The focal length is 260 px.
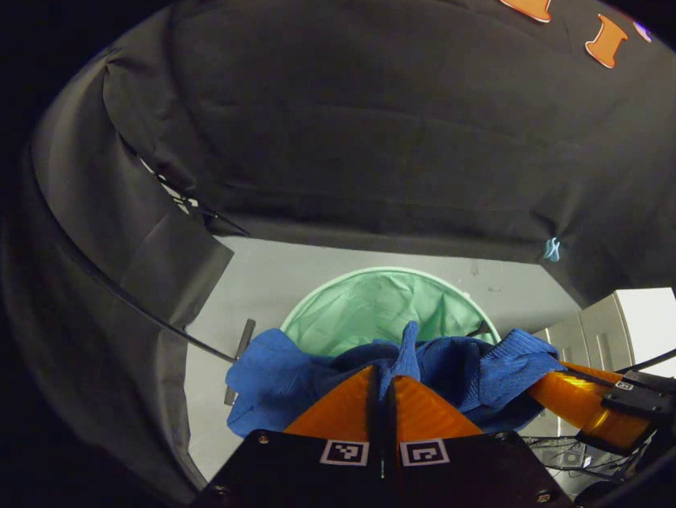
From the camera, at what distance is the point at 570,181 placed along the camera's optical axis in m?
0.56

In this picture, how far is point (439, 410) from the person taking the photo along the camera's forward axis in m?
0.09

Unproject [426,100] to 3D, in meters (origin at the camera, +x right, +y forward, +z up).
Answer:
(0.180, 0.467, 0.399)

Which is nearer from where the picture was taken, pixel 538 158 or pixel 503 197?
pixel 538 158

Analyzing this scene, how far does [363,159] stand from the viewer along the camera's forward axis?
25.41 inches

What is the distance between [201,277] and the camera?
83.8 cm

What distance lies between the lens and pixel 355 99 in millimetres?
488

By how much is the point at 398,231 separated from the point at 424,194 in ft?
0.64

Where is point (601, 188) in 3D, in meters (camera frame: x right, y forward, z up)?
(0.897, 0.520, 0.279)

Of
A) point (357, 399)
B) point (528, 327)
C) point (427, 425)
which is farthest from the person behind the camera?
point (528, 327)

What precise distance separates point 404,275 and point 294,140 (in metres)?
0.47

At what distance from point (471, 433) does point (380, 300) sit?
44.5cm

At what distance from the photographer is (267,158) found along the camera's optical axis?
0.66 m

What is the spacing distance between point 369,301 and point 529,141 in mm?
645

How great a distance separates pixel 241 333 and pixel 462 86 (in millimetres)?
973

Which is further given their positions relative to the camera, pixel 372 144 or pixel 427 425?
pixel 372 144

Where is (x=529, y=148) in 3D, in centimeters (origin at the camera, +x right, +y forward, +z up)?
(51.4, 52.1, 34.8)

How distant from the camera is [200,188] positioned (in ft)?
2.43

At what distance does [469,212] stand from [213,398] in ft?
3.46

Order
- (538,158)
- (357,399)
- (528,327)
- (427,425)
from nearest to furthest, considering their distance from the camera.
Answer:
1. (427,425)
2. (357,399)
3. (538,158)
4. (528,327)

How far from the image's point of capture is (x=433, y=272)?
0.97 metres

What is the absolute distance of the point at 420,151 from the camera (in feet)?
1.98

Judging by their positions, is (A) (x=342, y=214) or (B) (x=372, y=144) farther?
(A) (x=342, y=214)
